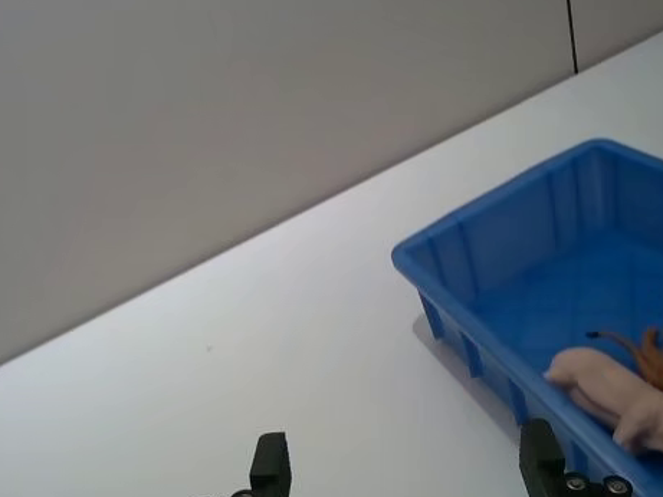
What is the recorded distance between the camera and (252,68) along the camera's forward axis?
539mm

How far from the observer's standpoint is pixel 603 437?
21.4cm

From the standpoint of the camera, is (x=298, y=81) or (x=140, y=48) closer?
(x=140, y=48)

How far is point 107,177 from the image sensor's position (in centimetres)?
53.7

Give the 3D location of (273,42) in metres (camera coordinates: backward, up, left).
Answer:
(-0.536, 0.193, 0.053)

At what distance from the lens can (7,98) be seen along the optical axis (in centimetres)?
48.4

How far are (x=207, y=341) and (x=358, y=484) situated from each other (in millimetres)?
207

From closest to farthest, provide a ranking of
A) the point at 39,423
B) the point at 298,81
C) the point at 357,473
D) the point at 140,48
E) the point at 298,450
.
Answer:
the point at 357,473 < the point at 298,450 < the point at 39,423 < the point at 140,48 < the point at 298,81

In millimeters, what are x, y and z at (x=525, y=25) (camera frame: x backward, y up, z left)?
(-614, 248, -216)

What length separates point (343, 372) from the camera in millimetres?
396

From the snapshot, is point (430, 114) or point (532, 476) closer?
point (532, 476)

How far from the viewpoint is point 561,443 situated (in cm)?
25.6

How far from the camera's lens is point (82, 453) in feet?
1.387

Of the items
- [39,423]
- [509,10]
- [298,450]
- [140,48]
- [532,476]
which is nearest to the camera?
[532,476]

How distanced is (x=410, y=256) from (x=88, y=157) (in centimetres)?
32.3

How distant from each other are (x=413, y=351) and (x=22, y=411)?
0.338 m

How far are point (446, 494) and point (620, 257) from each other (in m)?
0.209

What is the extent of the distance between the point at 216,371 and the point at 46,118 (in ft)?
0.861

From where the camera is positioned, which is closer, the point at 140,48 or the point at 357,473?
the point at 357,473

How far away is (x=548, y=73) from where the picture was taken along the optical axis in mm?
651

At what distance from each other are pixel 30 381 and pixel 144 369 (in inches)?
4.86

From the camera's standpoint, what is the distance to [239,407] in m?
0.404

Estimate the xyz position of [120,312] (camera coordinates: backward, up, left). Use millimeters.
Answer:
(-570, -63, 206)
